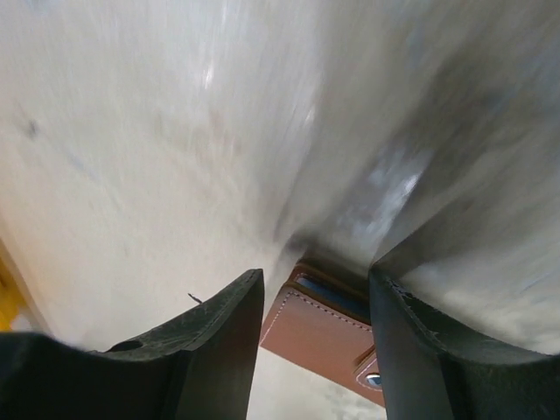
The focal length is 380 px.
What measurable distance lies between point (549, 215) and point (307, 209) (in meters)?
0.07

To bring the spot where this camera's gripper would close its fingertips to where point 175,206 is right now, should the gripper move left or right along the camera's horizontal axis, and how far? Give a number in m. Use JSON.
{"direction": "left", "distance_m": 0.058}

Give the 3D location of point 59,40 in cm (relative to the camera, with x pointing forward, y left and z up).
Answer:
(12.7, 6.9, 5.3)

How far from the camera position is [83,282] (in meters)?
0.28

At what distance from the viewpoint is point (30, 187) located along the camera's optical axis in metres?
0.21

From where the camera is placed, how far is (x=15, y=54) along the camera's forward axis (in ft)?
0.46

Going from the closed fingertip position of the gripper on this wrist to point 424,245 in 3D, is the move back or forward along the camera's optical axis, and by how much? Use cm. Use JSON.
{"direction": "back", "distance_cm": 2.3}

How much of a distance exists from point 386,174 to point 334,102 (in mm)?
27

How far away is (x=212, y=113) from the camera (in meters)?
0.12

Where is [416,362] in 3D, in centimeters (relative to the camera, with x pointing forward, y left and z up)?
(7.6, -2.9, -3.2)

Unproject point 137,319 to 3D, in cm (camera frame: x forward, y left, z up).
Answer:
(28.7, 10.3, -8.0)

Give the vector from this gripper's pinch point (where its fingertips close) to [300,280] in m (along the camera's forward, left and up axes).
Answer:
(0.004, 0.006, 0.000)

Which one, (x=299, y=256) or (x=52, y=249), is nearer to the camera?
(x=299, y=256)

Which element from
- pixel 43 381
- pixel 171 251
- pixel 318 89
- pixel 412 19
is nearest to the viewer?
pixel 43 381

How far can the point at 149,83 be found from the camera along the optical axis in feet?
0.41

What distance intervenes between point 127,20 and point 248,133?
0.147 feet

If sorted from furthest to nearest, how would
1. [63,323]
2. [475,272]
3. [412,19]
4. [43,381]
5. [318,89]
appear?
[63,323], [475,272], [318,89], [412,19], [43,381]

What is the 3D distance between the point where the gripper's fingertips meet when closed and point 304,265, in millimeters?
11

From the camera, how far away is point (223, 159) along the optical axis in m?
0.14

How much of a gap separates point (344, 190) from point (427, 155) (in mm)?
30

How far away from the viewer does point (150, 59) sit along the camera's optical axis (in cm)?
11.7

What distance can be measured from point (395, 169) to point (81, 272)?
232 millimetres

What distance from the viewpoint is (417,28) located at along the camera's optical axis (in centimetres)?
8.1

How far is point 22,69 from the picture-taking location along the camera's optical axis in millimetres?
144

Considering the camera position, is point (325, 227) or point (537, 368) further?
point (325, 227)

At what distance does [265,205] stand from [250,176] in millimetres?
13
